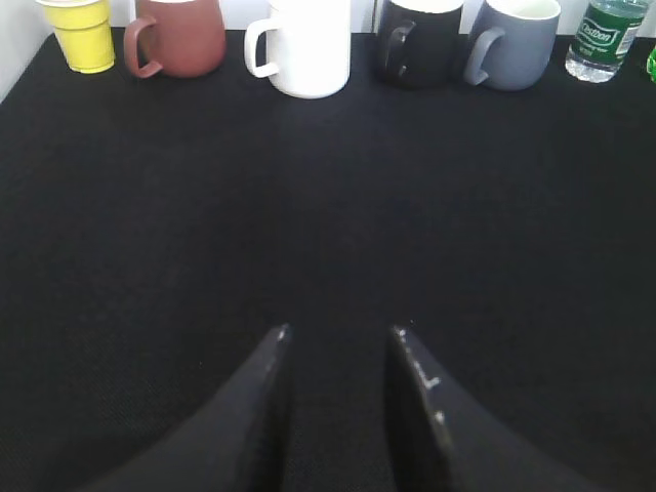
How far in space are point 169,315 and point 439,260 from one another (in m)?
0.199

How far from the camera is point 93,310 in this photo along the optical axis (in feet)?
1.112

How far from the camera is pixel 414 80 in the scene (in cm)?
54.3

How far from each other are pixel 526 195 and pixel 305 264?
0.208 m

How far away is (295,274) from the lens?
0.368m

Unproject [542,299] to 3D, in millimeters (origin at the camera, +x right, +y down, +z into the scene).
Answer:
(154, 52, 364)

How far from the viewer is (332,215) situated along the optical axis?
411mm

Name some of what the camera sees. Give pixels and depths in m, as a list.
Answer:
- yellow cup [83,34]: 0.511 m

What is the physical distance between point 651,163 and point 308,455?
0.418 meters

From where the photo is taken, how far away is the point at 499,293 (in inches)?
14.38

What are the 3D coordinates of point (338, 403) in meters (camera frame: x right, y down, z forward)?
(0.006, 0.105, 0.302)

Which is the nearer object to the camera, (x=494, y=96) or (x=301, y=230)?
(x=301, y=230)

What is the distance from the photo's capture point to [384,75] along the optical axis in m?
0.549

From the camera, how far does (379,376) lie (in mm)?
315

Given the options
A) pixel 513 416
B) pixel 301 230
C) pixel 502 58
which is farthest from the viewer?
pixel 502 58

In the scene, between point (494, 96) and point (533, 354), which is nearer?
point (533, 354)

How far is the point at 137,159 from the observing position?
44.7 cm

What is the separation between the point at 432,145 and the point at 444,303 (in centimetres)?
18.5
